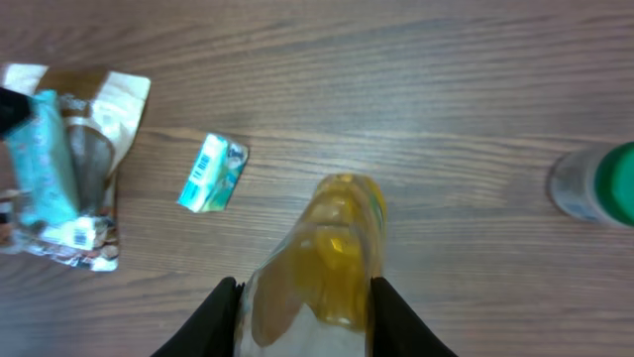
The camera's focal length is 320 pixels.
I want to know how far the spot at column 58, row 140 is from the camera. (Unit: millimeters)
The spot at column 58, row 140 sits about 315 millimeters away.

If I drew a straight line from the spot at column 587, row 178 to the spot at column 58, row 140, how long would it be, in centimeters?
Just about 47.8 centimeters.

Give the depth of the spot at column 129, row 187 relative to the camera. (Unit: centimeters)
Somewhere near 37.0 centimeters.

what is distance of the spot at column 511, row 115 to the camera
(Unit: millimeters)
That's 316 millimeters.

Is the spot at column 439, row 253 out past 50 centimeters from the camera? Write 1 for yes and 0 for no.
0

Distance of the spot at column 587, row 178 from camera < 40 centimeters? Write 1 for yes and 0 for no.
1

